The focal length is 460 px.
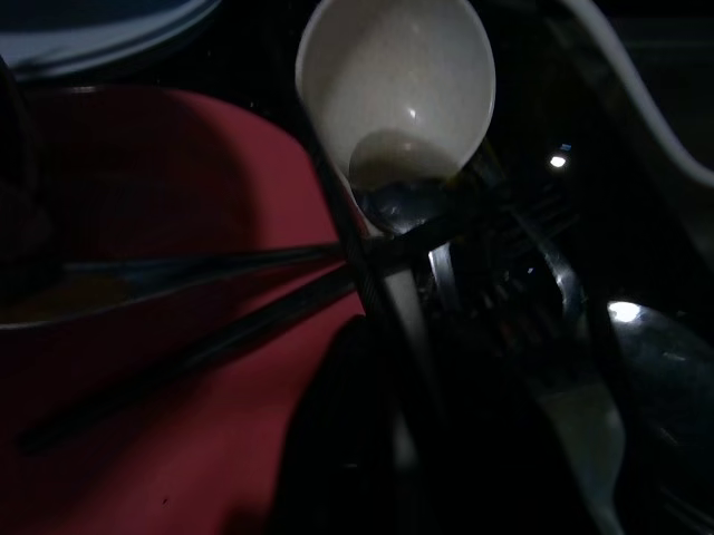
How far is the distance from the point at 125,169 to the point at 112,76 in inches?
3.09

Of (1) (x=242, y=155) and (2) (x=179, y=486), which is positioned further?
(1) (x=242, y=155)

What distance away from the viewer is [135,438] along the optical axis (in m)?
0.11

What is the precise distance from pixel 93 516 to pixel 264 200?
9.4 cm

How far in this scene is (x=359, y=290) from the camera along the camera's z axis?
114mm

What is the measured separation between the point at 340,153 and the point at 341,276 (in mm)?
45

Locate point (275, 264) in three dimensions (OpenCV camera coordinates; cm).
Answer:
(-2.5, -0.1, 13.5)

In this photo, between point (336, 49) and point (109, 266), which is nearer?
point (109, 266)

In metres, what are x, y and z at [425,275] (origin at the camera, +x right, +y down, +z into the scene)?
(0.017, 0.002, 0.117)

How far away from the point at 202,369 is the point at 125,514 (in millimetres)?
36

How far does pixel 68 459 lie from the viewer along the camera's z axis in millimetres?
109

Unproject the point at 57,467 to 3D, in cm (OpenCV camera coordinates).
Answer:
(-7.2, 4.8, 10.8)

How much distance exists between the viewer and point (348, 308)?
11.5cm

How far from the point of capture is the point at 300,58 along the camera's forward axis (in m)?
0.13

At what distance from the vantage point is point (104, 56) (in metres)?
0.20

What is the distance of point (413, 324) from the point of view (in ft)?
0.35

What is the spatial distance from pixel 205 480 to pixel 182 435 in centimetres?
1.3

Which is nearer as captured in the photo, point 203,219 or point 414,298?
point 414,298

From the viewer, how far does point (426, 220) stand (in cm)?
12.5

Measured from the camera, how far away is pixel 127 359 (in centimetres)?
12.2

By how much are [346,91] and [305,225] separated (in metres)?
0.05
